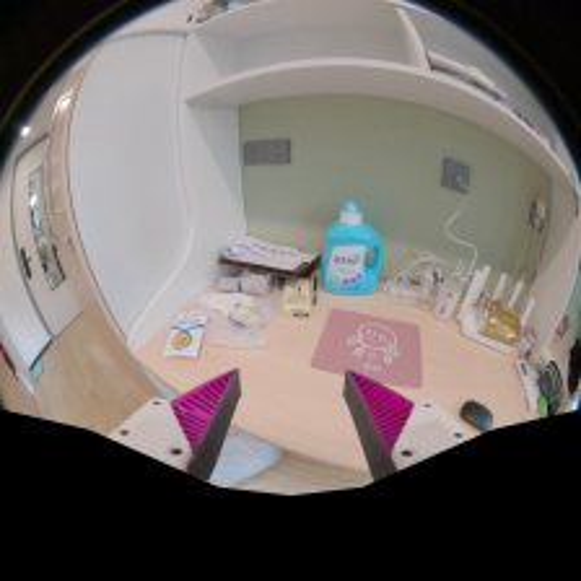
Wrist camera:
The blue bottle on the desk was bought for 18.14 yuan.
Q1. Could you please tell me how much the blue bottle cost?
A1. The blue bottle cost 18.14 yuan.

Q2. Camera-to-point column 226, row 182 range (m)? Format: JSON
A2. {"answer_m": 0.678}

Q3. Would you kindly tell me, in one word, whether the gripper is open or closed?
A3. Open

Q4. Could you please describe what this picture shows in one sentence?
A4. A wide-angle view shows a gripper with magenta-lined fingers in front of a light wooden desk that holds a blue bottle, a pink mat, a dark computer mouse, a white router and various small items beneath white shelving.

